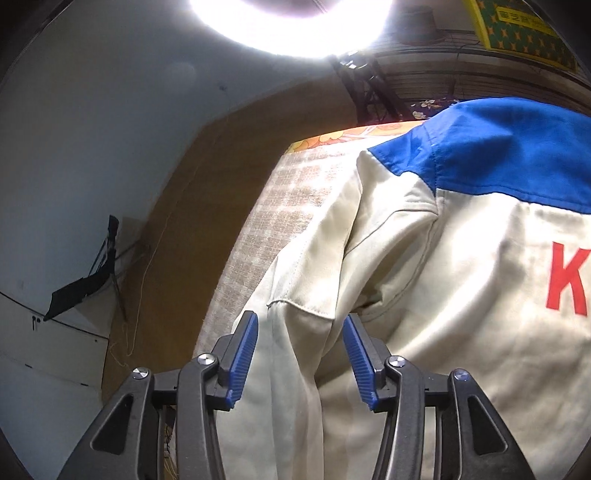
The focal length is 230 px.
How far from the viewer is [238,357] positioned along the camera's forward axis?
0.258ft

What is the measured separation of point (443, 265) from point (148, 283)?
1.64 meters

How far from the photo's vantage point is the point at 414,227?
14.4cm

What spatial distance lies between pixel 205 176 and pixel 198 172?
18.7cm

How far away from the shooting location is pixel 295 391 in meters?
0.12

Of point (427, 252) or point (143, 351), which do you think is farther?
point (143, 351)

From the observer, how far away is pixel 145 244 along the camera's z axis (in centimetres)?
164.2

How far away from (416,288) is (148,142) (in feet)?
7.40

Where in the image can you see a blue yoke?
(518,155)

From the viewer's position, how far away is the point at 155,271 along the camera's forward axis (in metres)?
1.31

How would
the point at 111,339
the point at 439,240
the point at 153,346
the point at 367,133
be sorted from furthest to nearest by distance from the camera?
the point at 111,339 > the point at 153,346 > the point at 367,133 > the point at 439,240

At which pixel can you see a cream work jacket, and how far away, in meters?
[443,258], 0.140 meters

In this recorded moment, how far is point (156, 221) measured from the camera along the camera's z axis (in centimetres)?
167.1

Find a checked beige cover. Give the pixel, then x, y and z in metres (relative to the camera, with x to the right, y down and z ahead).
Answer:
[295, 206], at (0.000, -0.042, 0.286)

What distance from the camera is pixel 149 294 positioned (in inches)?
49.14

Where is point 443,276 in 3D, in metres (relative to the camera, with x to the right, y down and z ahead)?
(0.104, 0.024, 0.135)

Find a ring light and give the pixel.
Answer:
[291, 21]

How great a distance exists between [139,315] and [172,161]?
1.42 m

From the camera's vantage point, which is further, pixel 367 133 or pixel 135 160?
pixel 135 160

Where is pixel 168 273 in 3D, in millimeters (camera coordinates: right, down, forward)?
(-738, 187, 1176)

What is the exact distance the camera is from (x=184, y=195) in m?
1.48
